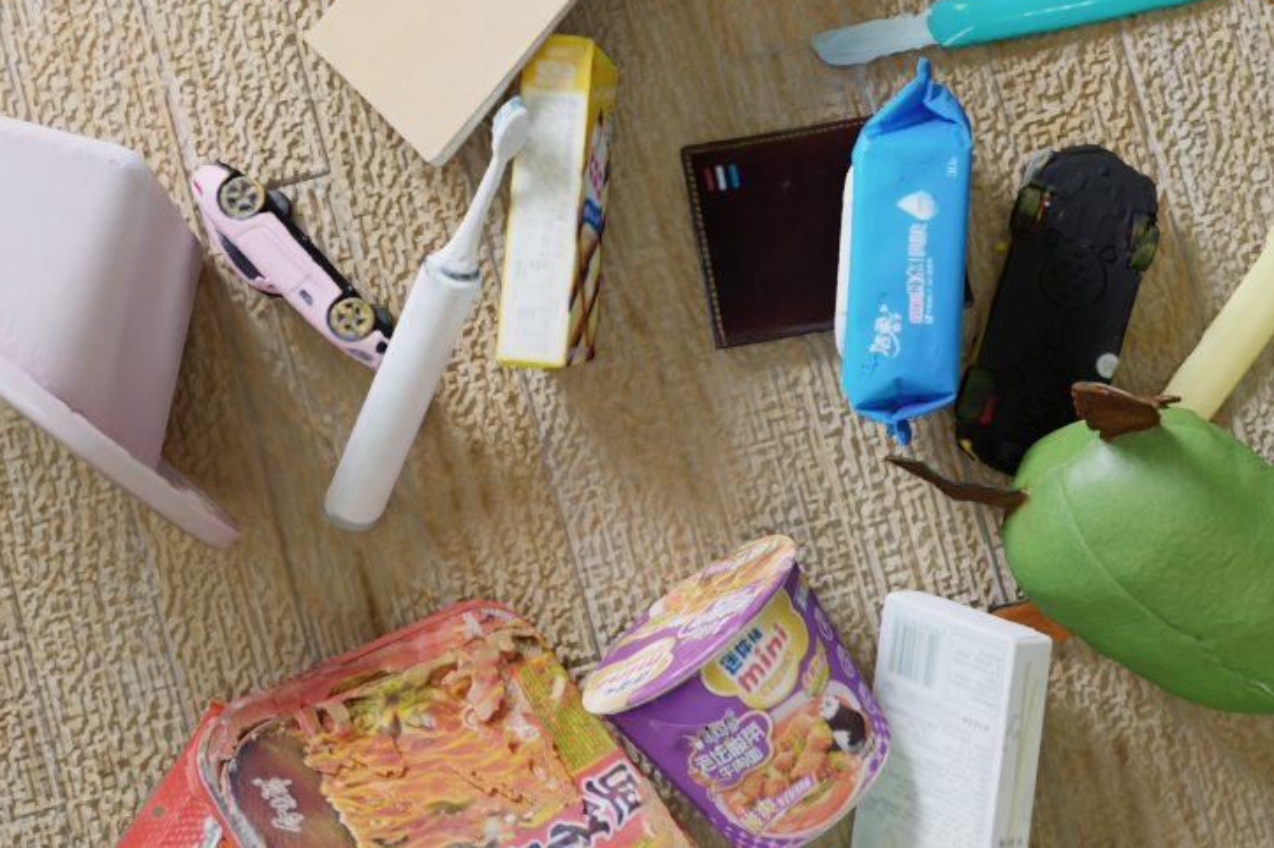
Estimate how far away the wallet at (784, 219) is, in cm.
74.4
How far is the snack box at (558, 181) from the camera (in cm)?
70.8
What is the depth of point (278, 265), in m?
0.702
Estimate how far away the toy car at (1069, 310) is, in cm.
73.1
